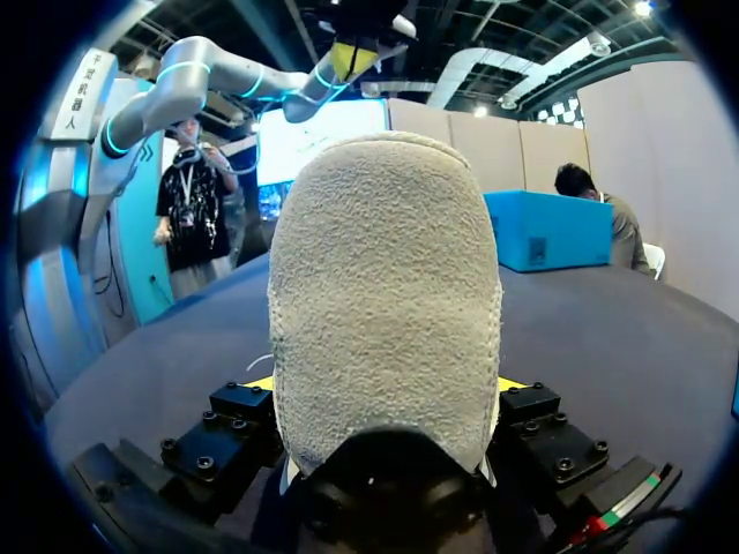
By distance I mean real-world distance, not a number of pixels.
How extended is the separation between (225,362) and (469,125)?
2560 mm

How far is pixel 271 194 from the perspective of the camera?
6.444ft

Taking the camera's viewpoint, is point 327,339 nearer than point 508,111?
Yes

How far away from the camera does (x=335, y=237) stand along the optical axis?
0.064 m

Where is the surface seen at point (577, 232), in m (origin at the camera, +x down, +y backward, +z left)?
(-0.101, -0.361, -0.378)

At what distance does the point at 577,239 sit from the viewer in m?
0.366

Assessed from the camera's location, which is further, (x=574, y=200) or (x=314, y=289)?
(x=574, y=200)

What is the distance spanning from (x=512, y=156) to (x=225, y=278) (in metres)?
2.603

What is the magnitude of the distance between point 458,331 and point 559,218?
43.4cm

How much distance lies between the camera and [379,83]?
3737mm

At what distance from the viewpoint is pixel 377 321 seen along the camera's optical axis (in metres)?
0.061

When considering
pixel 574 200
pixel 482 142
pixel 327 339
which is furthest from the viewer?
pixel 482 142

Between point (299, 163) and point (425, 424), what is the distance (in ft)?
6.408

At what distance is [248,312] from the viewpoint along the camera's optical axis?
0.290 m

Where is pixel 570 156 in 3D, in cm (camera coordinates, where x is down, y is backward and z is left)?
(-131.8, -171.0, -191.4)

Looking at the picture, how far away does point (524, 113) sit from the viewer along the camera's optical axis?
3.707m

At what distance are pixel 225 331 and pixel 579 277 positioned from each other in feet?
1.749

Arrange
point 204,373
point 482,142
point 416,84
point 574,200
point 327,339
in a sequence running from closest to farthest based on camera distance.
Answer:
1. point 327,339
2. point 204,373
3. point 574,200
4. point 482,142
5. point 416,84

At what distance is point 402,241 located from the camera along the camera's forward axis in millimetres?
64

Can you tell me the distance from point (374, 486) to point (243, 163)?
8.689 ft

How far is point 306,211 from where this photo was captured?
0.066 m

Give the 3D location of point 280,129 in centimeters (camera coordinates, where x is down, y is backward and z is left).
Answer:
(-120.7, -149.9, 82.9)

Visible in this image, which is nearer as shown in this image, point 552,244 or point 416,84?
point 552,244
